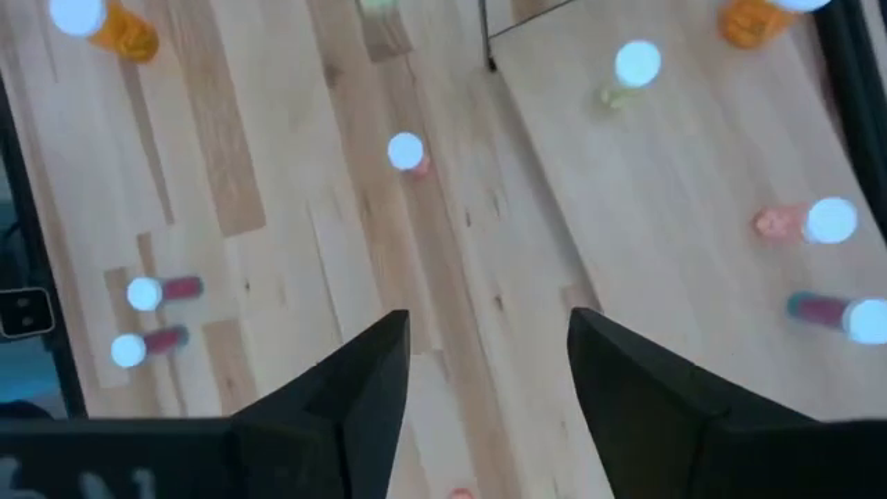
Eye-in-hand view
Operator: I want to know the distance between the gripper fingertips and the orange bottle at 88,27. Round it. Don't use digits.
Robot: forty-four centimetres
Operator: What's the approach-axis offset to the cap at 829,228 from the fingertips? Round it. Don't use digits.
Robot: fifteen centimetres
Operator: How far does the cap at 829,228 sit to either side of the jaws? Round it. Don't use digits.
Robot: right twenty-one centimetres
